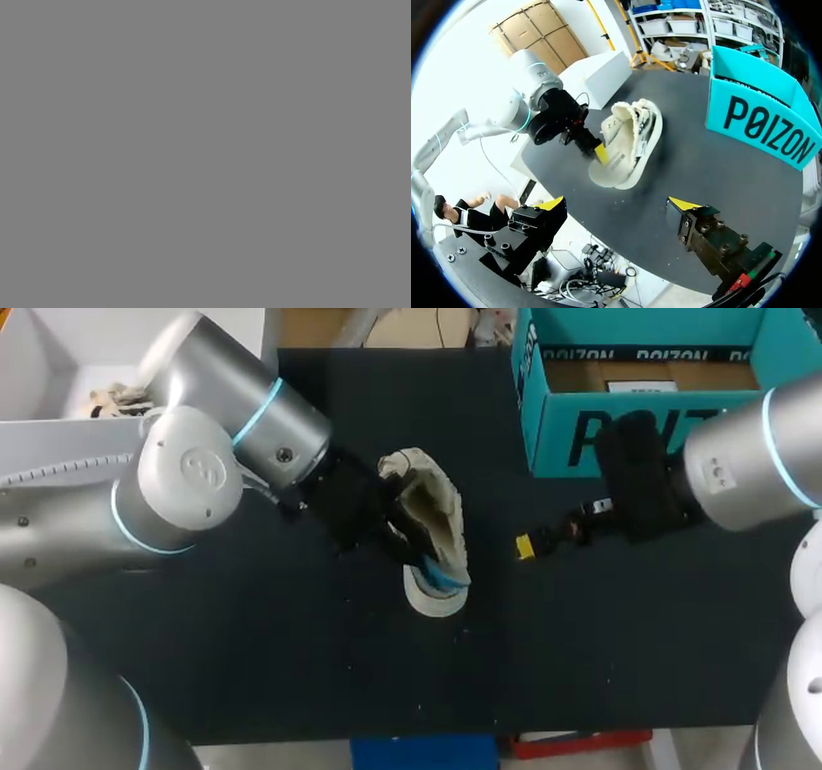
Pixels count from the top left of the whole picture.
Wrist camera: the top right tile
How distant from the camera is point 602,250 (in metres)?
0.752

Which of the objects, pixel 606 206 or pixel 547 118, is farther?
pixel 606 206

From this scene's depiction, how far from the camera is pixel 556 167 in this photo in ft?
1.443

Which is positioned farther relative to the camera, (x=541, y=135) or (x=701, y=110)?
(x=701, y=110)

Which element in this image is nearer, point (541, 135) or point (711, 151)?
point (541, 135)

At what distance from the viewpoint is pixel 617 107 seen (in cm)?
27.5

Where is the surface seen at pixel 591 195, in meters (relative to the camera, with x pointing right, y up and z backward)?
(-0.067, -0.110, -0.334)

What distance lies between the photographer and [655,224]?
24.2cm

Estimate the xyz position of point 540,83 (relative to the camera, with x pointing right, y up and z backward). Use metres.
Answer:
(-0.153, 0.138, -0.215)

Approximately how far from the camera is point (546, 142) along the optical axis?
0.553 metres

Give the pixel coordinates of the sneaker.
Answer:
(632, 137)

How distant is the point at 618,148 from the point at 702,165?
0.197 metres

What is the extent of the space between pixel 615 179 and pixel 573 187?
16.8cm

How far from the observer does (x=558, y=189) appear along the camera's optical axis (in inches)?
15.23

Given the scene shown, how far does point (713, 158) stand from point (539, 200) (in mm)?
1694

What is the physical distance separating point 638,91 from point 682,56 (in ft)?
5.096

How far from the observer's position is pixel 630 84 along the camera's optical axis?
55.0 cm

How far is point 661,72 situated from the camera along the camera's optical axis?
0.527m
